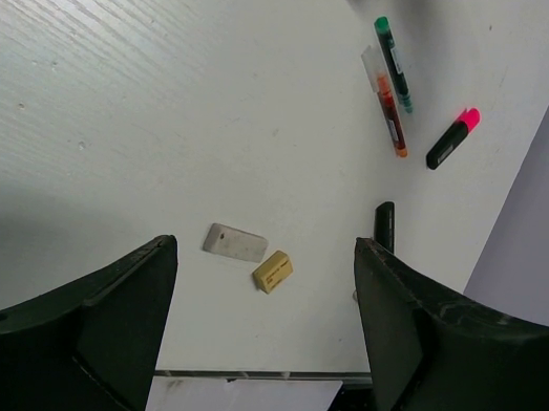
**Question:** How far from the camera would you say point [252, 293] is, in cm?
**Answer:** About 36.1 cm.

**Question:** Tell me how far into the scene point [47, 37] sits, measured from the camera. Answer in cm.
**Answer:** About 19.4 cm.

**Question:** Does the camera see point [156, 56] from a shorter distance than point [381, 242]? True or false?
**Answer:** True.

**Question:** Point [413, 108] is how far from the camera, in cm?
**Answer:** About 44.2 cm.

